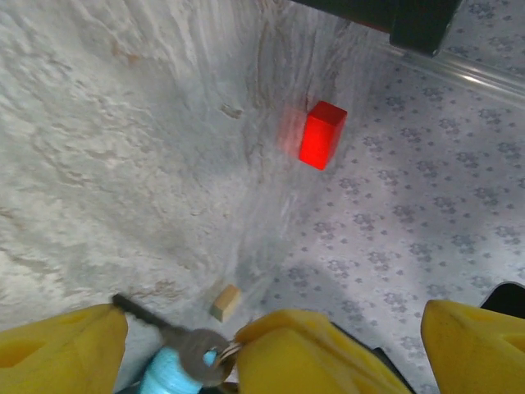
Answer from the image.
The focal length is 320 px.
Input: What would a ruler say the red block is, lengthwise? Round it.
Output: About 0.07 m
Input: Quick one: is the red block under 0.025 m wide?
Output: No
